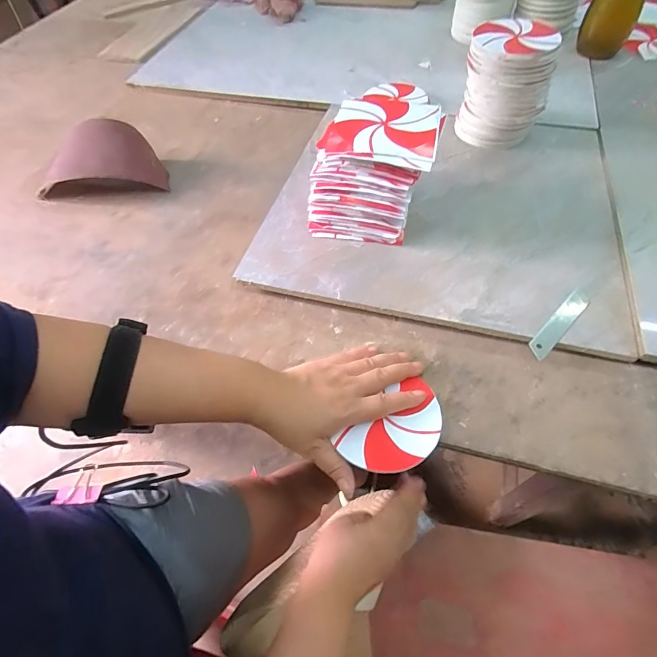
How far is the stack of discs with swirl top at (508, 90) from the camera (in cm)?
53.7
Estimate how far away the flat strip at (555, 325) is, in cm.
38.7
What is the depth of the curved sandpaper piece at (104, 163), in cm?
56.8
